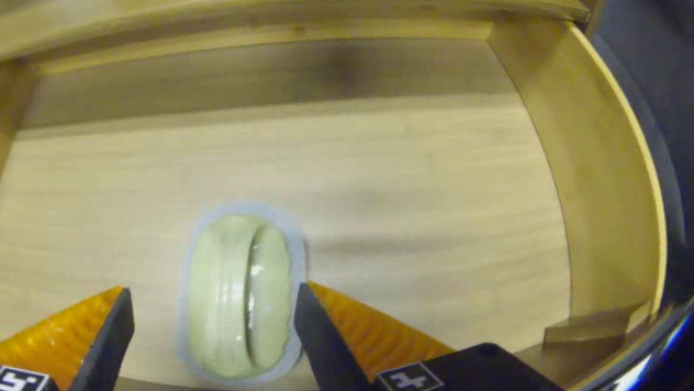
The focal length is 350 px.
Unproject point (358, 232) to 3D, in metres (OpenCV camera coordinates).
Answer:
(0.009, 0.029, 0.243)

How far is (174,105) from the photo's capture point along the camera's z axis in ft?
0.871

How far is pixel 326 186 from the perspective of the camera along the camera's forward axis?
0.832ft

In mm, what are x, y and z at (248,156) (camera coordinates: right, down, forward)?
(-73, -33, 255)

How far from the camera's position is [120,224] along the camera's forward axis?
217mm

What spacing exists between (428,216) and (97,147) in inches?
10.79

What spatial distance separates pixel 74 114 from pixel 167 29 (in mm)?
132

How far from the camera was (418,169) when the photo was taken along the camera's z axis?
0.268 m

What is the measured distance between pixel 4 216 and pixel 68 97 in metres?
0.155

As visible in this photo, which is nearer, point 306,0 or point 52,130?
point 306,0

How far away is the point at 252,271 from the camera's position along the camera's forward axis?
20.0cm

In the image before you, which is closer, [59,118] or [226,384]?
[226,384]

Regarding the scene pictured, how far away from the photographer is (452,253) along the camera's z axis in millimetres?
246

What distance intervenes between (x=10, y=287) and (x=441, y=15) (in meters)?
0.480

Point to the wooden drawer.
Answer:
(591, 160)

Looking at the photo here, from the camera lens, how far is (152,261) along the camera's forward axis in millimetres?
211

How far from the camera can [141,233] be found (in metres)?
0.218
